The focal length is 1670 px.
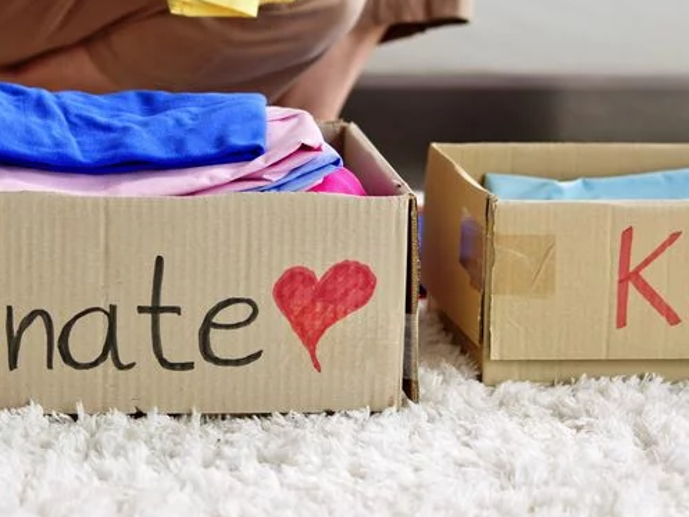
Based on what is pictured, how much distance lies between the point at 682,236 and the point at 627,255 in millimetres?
40

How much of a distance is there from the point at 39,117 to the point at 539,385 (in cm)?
39

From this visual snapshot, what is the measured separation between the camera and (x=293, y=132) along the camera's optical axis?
3.77ft

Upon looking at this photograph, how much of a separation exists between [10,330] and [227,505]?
0.21 meters

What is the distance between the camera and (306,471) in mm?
994

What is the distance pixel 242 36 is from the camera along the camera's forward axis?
1.47 metres

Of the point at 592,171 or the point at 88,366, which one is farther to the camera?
the point at 592,171

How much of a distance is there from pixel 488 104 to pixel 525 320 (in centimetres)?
141

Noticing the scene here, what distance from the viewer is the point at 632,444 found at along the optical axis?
106 centimetres

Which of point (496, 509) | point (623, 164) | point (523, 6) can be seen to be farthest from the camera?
point (523, 6)

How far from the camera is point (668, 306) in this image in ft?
3.81

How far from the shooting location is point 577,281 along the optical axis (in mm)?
1149

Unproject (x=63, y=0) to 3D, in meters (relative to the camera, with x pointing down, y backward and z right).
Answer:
(-0.23, -1.49, -0.26)

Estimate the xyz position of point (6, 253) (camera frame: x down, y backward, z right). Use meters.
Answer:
(0.00, -1.04, -0.21)

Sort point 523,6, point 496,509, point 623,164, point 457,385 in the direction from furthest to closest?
point 523,6 > point 623,164 > point 457,385 > point 496,509

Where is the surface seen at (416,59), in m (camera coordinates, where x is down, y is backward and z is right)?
(-0.23, -1.89, 0.08)

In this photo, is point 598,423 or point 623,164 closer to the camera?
point 598,423

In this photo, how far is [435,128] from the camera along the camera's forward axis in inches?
91.2

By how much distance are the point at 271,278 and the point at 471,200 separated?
193mm

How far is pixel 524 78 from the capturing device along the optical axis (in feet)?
9.11

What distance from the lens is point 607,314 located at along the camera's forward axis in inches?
45.7

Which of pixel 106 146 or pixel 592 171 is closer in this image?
pixel 106 146

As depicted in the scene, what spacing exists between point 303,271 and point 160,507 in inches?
7.7
